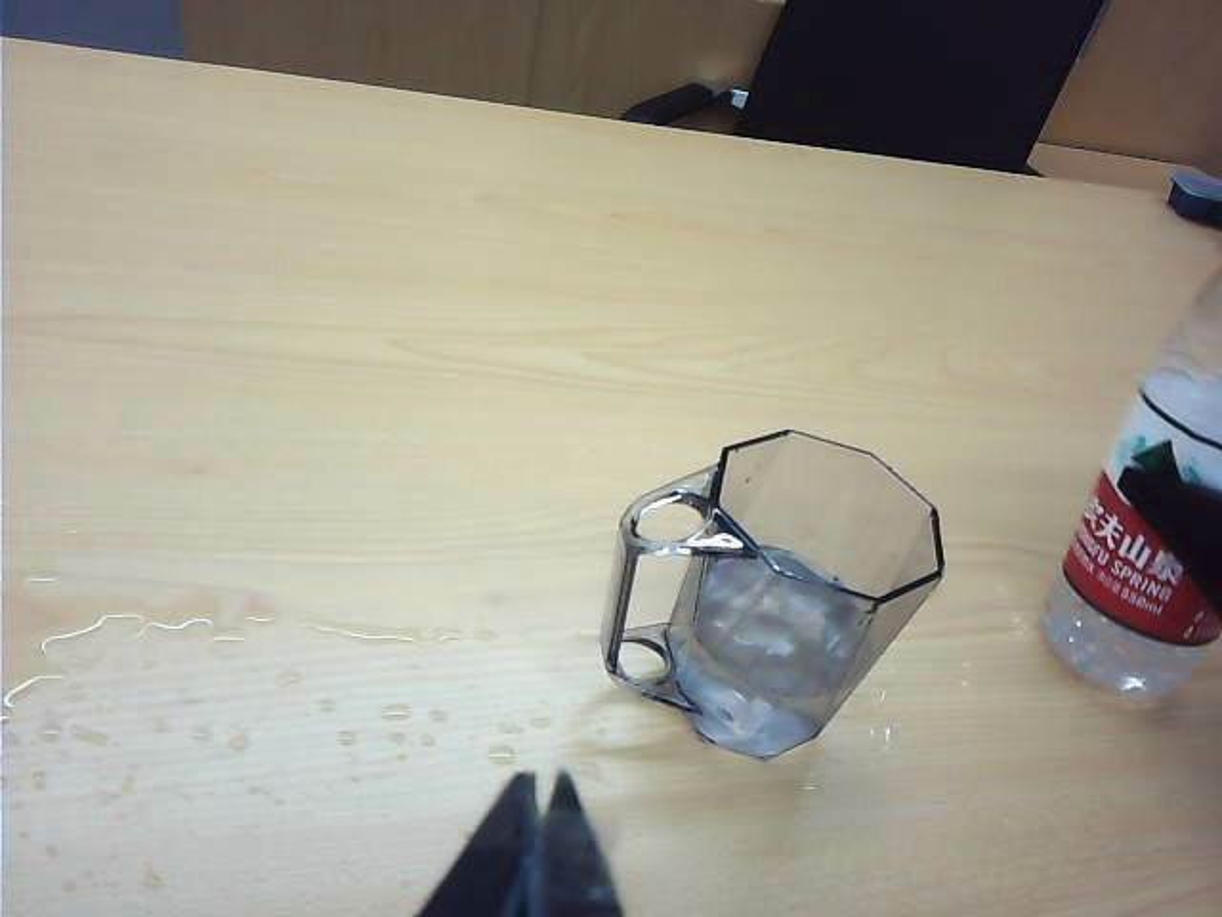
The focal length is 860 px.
Question: How wide does the mug measure, in m?
Answer: 0.092

Question: Which is the closer of the two, the bottle or the dark chair?
Answer: bottle

Question: Estimate the distance that separates the dark chair at pixel (917, 77) and the bottle at pixel (1137, 574). (Unit: m)
Answer: 1.228

